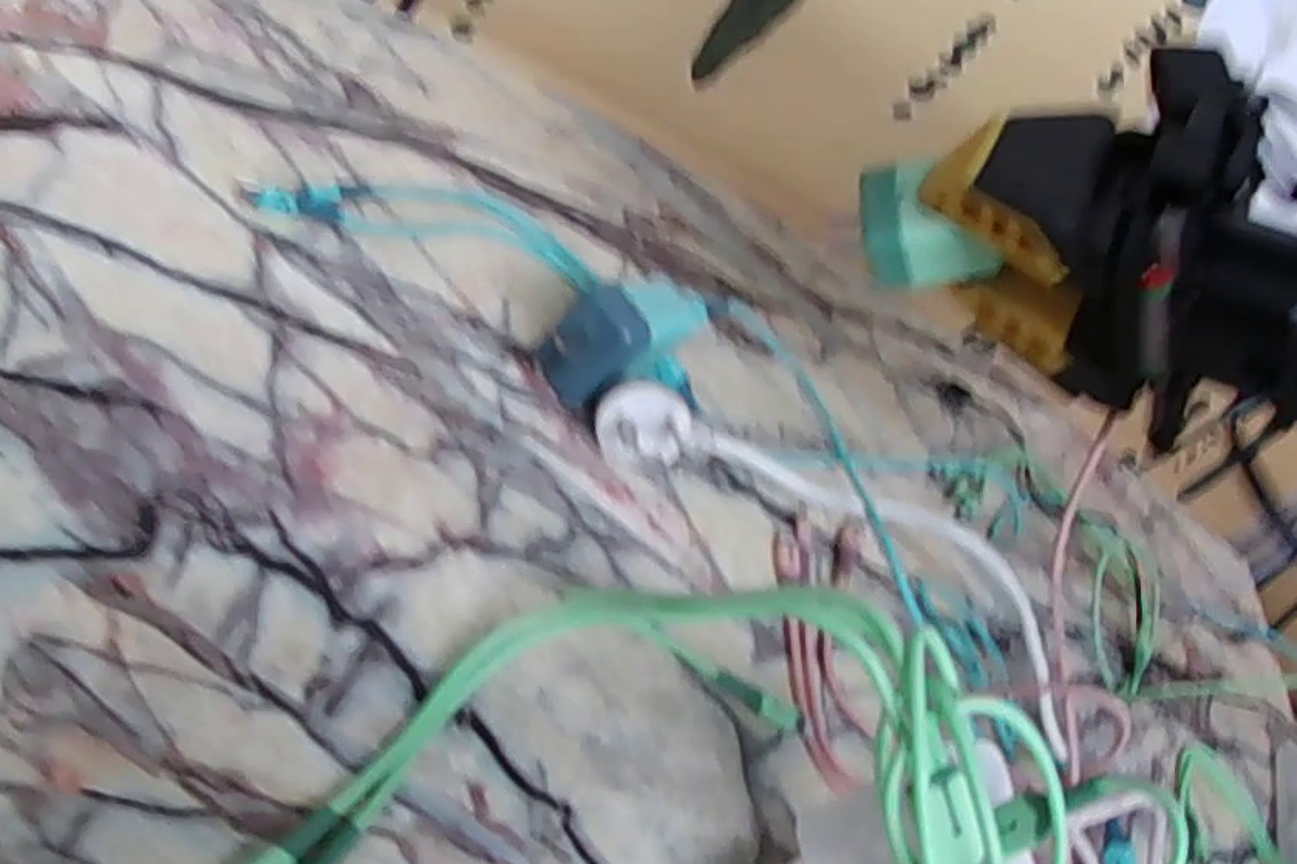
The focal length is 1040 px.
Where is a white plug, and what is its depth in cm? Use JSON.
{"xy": [643, 422], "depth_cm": 35.5}
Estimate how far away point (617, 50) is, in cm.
50.0
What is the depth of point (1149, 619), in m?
0.548
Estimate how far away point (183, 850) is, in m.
0.219
